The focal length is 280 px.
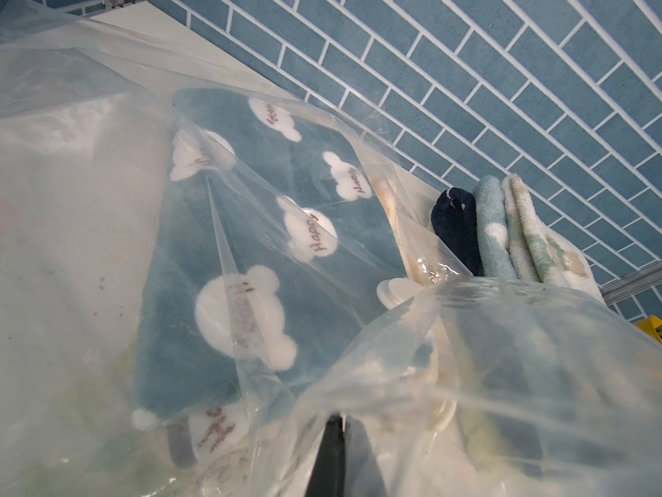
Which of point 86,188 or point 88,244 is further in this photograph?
point 86,188

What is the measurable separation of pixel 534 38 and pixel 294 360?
530mm

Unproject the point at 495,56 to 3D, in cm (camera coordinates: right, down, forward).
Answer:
(25.3, -27.4, 43.0)

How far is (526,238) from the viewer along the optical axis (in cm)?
30.9

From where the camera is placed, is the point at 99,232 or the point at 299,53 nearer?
the point at 99,232

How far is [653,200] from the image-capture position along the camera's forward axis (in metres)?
0.522

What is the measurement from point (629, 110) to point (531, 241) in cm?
35.3

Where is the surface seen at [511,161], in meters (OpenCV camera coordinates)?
(0.347, -0.154, 0.525)

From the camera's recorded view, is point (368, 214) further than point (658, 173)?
No

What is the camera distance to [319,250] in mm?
237

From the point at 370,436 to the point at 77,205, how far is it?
10.58 inches

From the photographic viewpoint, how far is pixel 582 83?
42.9 cm

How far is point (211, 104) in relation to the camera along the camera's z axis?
0.274m

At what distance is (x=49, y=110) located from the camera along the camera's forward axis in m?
0.263

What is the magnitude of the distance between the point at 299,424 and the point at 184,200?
173 mm

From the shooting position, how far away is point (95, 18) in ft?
1.270

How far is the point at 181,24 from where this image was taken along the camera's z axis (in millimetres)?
477
